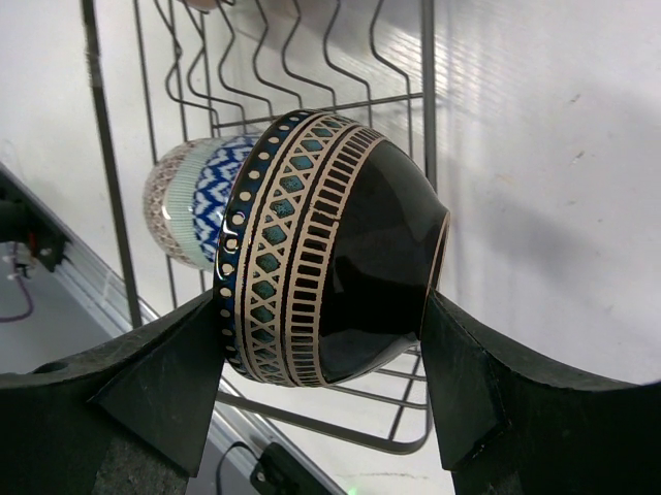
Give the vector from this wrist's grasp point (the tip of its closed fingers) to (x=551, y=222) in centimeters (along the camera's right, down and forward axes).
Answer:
(14.9, -3.4, 12.4)

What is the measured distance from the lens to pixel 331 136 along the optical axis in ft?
0.43

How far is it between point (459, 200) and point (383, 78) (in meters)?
0.11

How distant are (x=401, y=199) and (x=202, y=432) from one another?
9.3 cm

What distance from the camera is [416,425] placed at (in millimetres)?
354

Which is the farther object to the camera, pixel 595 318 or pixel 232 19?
pixel 232 19

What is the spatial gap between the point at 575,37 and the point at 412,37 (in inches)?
4.18

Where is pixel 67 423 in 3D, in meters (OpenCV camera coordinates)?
(-0.042, 0.027, 0.062)

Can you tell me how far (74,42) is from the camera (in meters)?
0.49

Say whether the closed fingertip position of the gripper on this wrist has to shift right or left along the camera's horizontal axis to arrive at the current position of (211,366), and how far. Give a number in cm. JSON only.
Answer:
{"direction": "left", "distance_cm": 3.4}

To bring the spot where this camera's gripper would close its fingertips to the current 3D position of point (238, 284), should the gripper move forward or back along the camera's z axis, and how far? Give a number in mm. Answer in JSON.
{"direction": "back", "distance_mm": 31}

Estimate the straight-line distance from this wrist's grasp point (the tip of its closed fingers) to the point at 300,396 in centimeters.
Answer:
29.9

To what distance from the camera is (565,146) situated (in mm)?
261

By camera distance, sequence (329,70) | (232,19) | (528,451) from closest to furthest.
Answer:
(528,451) < (329,70) < (232,19)

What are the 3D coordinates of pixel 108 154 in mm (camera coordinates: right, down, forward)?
(-179, -71, 314)

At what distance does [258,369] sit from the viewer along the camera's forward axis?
0.433ft

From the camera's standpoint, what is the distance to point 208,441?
499 millimetres

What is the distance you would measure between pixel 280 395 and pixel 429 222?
0.35 m

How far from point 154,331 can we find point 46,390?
0.137ft

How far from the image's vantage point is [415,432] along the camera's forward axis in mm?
355

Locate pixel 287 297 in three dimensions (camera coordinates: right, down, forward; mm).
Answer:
(-15, 15, 117)

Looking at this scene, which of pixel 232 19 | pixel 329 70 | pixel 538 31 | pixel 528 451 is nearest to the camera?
pixel 528 451

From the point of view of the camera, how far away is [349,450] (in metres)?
0.40

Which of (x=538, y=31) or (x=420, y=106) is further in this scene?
(x=420, y=106)

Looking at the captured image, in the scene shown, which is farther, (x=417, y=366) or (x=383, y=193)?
(x=417, y=366)

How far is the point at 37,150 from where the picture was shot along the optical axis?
57.0 centimetres

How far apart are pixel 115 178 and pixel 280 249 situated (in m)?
0.26
